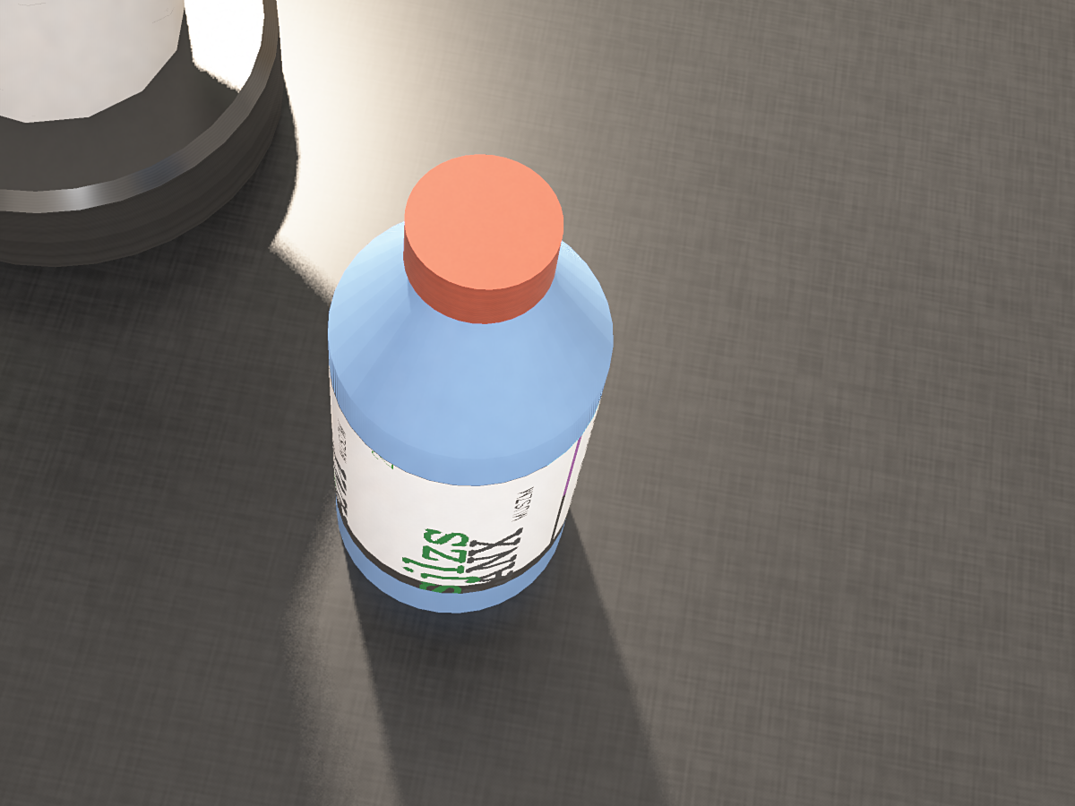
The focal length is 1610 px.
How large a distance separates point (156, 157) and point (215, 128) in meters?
0.018

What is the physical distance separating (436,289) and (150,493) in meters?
0.150

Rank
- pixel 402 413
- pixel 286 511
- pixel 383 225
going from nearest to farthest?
pixel 402 413 → pixel 286 511 → pixel 383 225

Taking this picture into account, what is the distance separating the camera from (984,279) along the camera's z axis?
47.2 cm

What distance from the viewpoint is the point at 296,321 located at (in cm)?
44.4

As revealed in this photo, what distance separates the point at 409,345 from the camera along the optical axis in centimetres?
31.6

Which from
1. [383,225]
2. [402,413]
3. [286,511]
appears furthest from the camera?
[383,225]

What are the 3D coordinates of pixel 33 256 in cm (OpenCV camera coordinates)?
(-13.7, -4.0, 43.6)

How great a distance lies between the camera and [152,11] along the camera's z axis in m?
0.415

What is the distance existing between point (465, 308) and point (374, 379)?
0.032 meters

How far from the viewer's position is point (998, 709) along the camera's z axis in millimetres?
413

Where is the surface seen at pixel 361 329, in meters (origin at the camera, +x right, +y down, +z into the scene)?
(-0.036, -0.015, 0.325)

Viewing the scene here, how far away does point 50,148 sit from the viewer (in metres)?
0.421

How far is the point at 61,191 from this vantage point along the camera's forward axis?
0.416 m

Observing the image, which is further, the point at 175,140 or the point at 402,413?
the point at 175,140

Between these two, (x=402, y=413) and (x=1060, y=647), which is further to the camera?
(x=1060, y=647)

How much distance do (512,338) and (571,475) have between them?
0.061 meters

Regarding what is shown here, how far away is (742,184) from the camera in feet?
1.571

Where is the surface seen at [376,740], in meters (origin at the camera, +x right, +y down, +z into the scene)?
(-0.040, 0.083, 0.395)

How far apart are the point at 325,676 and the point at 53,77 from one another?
6.58 inches

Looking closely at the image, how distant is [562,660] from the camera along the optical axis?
40.8cm

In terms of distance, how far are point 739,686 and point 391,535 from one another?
3.99 inches
